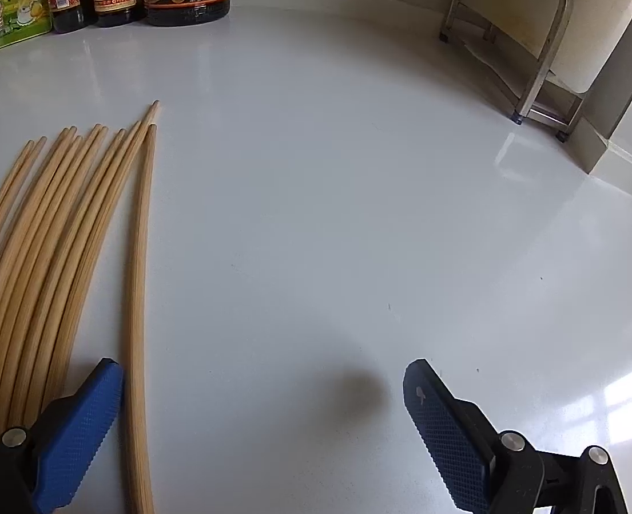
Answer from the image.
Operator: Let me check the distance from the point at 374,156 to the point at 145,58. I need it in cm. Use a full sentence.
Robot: The point at 145,58 lies at a distance from the point at 374,156 of about 21.8 cm.
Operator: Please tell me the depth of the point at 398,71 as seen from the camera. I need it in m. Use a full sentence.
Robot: Measured from the camera, the point at 398,71 is 0.289 m away.
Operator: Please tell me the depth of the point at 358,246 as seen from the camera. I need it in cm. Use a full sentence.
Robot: Measured from the camera, the point at 358,246 is 15.8 cm away.
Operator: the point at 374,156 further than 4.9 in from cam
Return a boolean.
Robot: True
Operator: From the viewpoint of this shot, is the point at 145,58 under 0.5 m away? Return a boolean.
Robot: True
